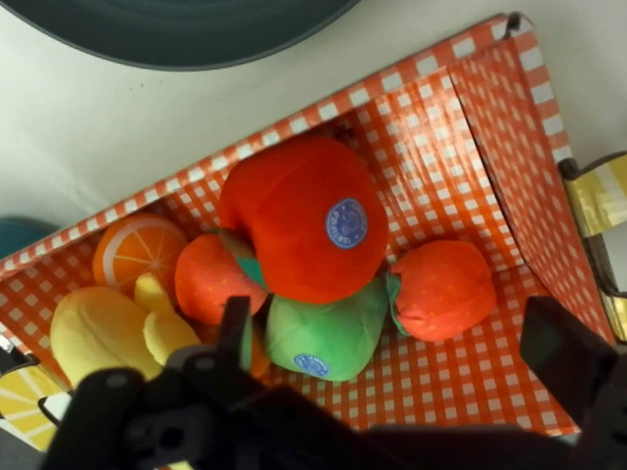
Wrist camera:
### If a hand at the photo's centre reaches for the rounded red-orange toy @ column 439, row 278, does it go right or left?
right

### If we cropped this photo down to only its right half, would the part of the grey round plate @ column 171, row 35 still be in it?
no

